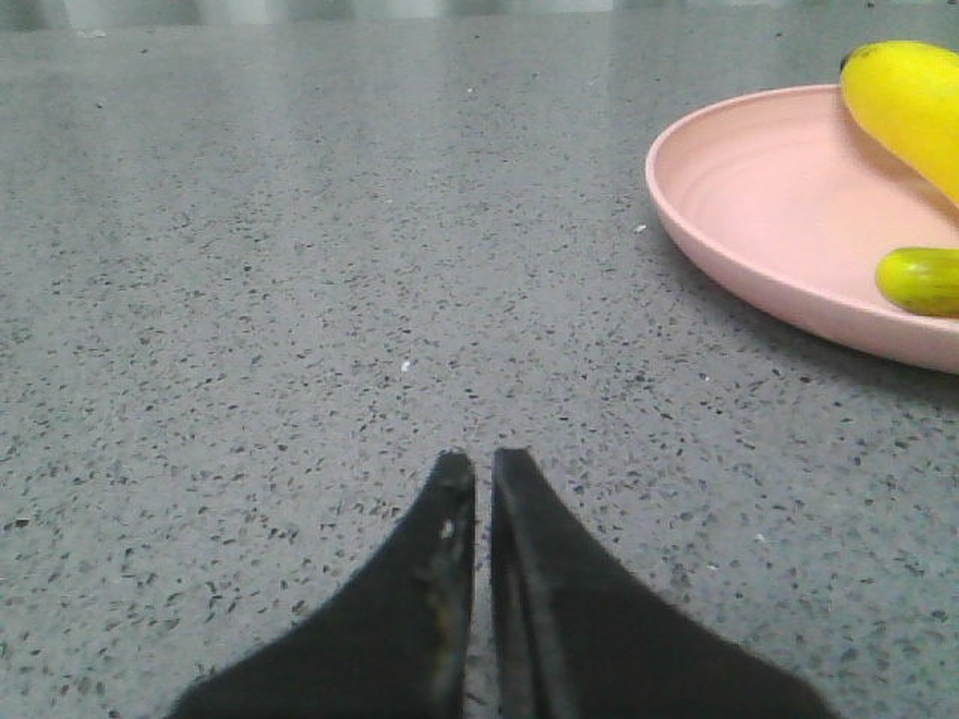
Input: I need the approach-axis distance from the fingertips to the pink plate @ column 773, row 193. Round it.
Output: 0.20 m.
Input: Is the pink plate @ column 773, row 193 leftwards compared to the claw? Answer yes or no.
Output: No.
